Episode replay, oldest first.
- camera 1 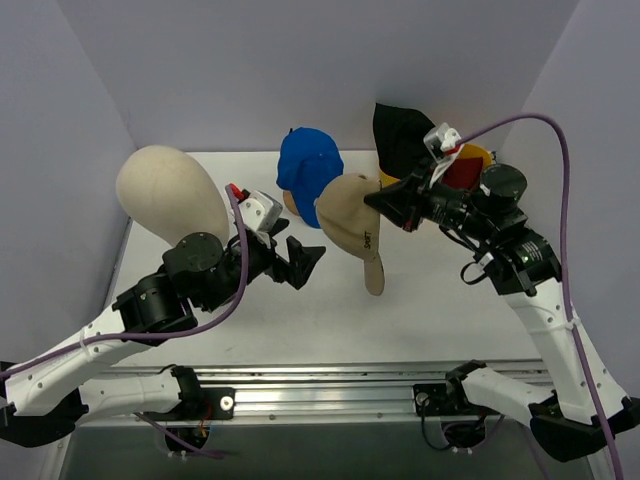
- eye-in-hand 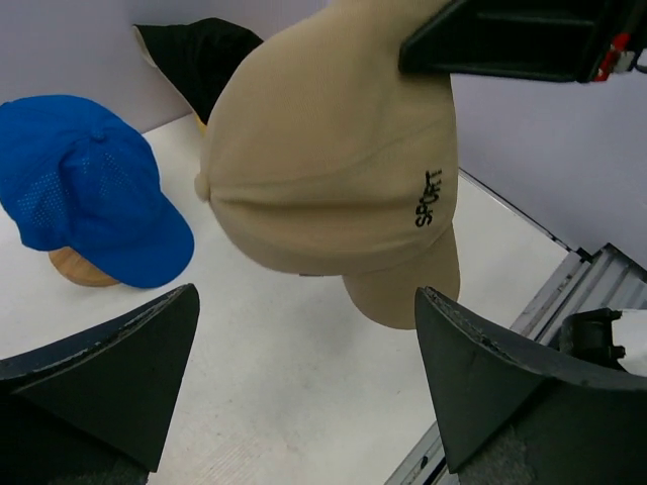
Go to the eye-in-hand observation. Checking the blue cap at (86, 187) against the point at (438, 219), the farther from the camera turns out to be the blue cap at (86, 187).
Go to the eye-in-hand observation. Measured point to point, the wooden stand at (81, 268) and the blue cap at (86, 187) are 17.3 cm apart.
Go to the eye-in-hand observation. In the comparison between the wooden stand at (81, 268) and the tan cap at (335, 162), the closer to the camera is the tan cap.
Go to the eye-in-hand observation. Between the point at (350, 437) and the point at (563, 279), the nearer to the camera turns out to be the point at (350, 437).
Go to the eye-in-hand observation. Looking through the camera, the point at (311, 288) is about 59.8 cm away.
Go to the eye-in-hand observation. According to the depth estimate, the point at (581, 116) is 62.5 cm from the camera.
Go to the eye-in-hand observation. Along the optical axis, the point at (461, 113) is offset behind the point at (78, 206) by 33.9 cm.
